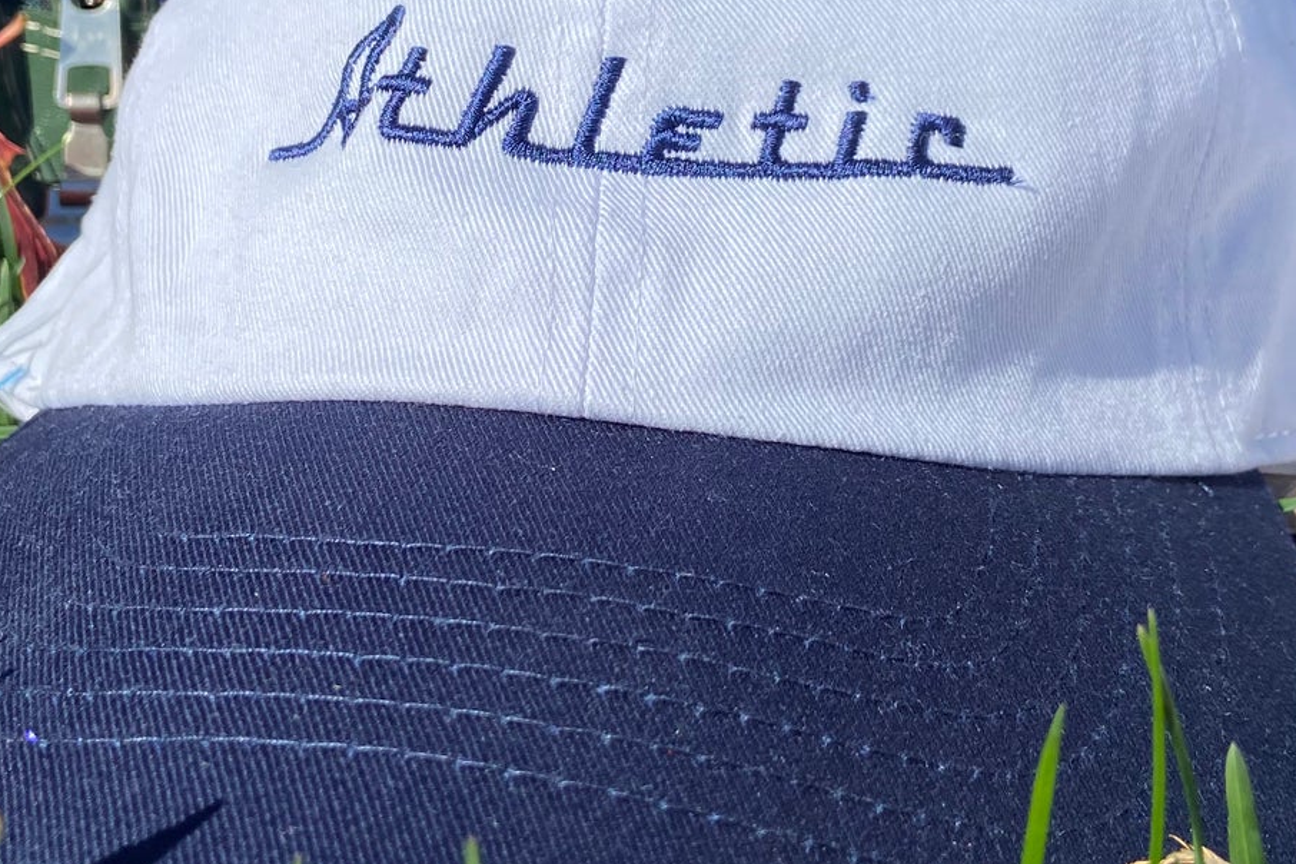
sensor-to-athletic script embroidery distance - 16.2 inches
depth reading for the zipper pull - 20.4 inches
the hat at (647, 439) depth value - 15.5 inches
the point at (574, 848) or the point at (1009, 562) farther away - the point at (1009, 562)
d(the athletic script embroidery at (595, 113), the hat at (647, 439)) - 1.7 inches
